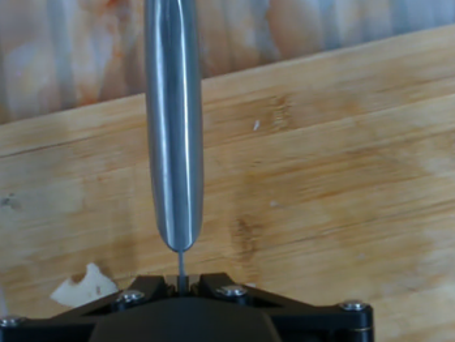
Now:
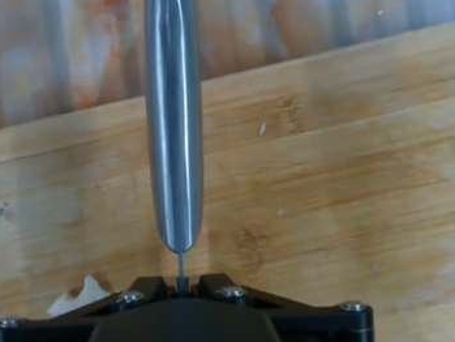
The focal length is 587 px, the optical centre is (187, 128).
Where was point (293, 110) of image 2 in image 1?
[286, 108]
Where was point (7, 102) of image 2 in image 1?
[12, 98]
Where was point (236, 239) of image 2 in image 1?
[231, 229]
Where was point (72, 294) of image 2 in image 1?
[75, 280]
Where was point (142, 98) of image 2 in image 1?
[143, 95]
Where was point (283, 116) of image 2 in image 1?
[276, 114]
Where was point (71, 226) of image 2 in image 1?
[74, 216]
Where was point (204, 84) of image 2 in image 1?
[203, 82]
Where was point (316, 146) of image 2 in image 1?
[306, 142]
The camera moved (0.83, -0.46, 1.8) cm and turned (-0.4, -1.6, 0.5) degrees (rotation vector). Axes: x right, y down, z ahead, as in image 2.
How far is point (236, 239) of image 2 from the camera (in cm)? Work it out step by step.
In image 1: (231, 229)
Lens distortion: small
Without the rotation = (231, 229) rotated by (0.4, 1.6, -0.5) degrees = (248, 225)
Disparity in y = 225 - 239 = -14 px
Pixels from centre = 225 - 128 = 97 px
Depth = (focal length * move down - pixels from centre * move ahead) / disparity = (587 * (-0.46) - 97 * 1.8) / (-14) = (-270.02 - 174.6) / (-14) = -444.62 / (-14) = 31.8 cm
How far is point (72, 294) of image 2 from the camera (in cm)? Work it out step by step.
In image 1: (75, 280)
Lens distortion: small
Without the rotation = (75, 280) rotated by (0.4, 1.6, -0.5) degrees = (93, 276)
Disparity in x = 93 - 72 = 21 px
Pixels from centre = 93 - 187 = -94 px
Depth = (focal length * move right - pixels from centre * move ahead) / disparity = (587 * 0.83 - (-94) * 1.8) / 21 = (487.21 - (-169.2)) / 21 = 656.41 / 21 = 31.3 cm
